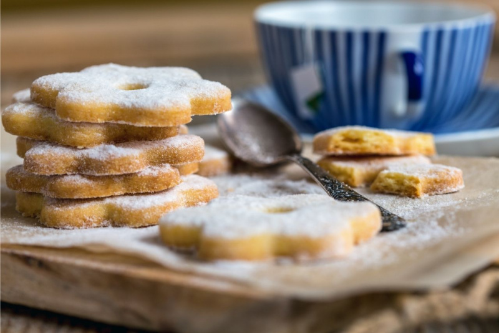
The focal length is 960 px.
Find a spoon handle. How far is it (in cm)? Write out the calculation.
Pixel: (344, 191)
Edge pixels: (288, 155), (400, 227)
Apparent size = √((400 - 288)² + (227 - 155)²) = 133 px
True size ≈ 4.5 cm
Distance from the camera = focal length × true size / apparent size = 960 × 4.5 / 133 = 32.5 cm
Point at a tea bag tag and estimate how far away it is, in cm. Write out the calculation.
Pixel: (307, 90)
Edge pixels: (305, 65), (309, 118)
Apparent size = √((309 - 305)² + (118 - 65)²) = 53 px
True size ≈ 2.6 cm
Distance from the camera = focal length × true size / apparent size = 960 × 2.6 / 53 = 47.1 cm
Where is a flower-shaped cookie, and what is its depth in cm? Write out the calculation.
Pixel: (272, 226)
Edge pixels: (161, 230), (380, 224)
Apparent size = √((380 - 161)² + (230 - 224)²) = 219 px
True size ≈ 6.3 cm
Distance from the camera = focal length × true size / apparent size = 960 × 6.3 / 219 = 27.6 cm
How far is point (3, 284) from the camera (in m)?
0.291
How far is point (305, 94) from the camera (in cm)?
46.0
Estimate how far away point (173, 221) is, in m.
0.280
